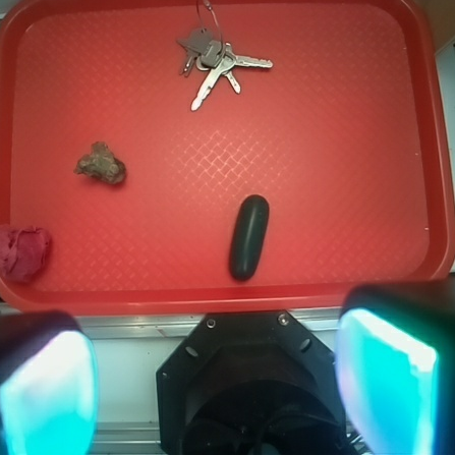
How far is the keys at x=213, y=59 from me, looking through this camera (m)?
0.299 m
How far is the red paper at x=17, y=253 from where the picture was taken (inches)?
9.9 in
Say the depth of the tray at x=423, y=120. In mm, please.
295 mm
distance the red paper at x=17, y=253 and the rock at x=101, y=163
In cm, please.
9.5 cm
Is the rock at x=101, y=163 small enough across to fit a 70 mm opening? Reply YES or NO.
YES
